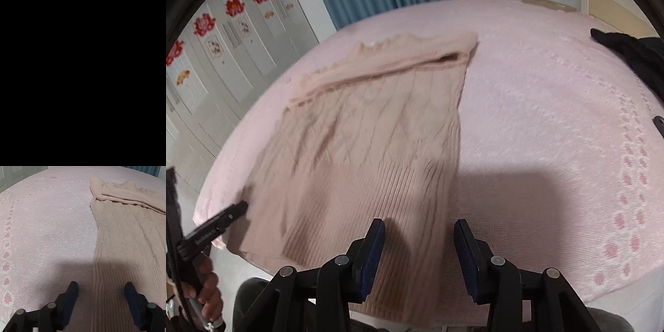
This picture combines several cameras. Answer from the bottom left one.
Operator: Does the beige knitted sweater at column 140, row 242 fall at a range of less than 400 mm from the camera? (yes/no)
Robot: Yes.
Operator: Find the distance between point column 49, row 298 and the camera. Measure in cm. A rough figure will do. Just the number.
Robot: 11
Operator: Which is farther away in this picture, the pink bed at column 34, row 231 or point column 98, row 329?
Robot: pink bed at column 34, row 231
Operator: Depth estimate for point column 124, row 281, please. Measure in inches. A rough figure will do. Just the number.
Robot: 5
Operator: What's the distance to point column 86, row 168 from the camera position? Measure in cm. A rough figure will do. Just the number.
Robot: 70
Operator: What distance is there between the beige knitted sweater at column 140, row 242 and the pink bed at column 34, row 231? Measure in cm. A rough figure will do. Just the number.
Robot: 19
